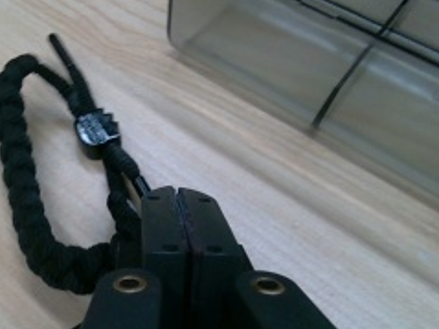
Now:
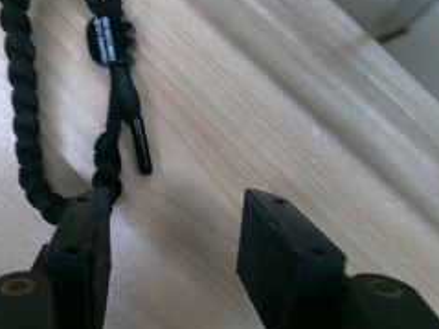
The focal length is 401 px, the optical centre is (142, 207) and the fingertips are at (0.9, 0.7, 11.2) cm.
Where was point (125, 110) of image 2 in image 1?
[125, 170]
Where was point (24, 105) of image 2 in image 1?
[27, 188]
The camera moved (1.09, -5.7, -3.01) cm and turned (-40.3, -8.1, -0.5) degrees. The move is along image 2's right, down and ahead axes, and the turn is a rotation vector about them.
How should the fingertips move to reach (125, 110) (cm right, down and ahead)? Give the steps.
Same point in image 1: (125, 170)
Lens distortion: small
With the camera's turn undone = (125, 170) rotated by (40.3, 8.1, 0.5) degrees = (192, -204)
Parallax in y = -204 - 110 = -314 px
Pixels from centre = -204 - 207 = -411 px
Depth = (focal length * move down - pixels from centre * move ahead) / parallax = (401 * (-5.7) - (-411) * (-3.01)) / (-314) = (-2285.7 - 1237.11) / (-314) = -3522.81 / (-314) = 11.2 cm
Right of the camera = (x - centre x) * depth / focal length = (125 - 142) * 11.2 / 401 = -0.5 cm
Down from the camera = (y - centre y) * depth / focal length = (110 - 207) * 11.2 / 401 = -2.7 cm
From the fingertips = (right, down, depth) - fingertips = (-0.5, -2.7, 11.2) - (0.9, 0.7, 11.2) = (-1.4, -3.4, 0.0) cm
Between the fingers? no
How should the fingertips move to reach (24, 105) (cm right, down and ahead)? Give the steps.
Same point in image 1: (27, 188)
Lens distortion: small
With the camera's turn undone = (27, 188) rotated by (40.3, 8.1, 0.5) degrees = (61, -161)
Parallax in y = -161 - 105 = -266 px
Pixels from centre = -161 - 207 = -368 px
Depth = (focal length * move down - pixels from centre * move ahead) / parallax = (401 * (-5.7) - (-368) * (-3.01)) / (-266) = (-2285.7 - 1107.68) / (-266) = -3393.38 / (-266) = 12.8 cm
Right of the camera = (x - centre x) * depth / focal length = (24 - 142) * 12.8 / 401 = -3.8 cm
Down from the camera = (y - centre y) * depth / focal length = (105 - 207) * 12.8 / 401 = -3.3 cm
From the fingertips = (right, down, depth) - fingertips = (-3.8, -3.3, 12.8) - (0.9, 0.7, 11.2) = (-4.7, -4.0, 1.6) cm
Between the fingers? no
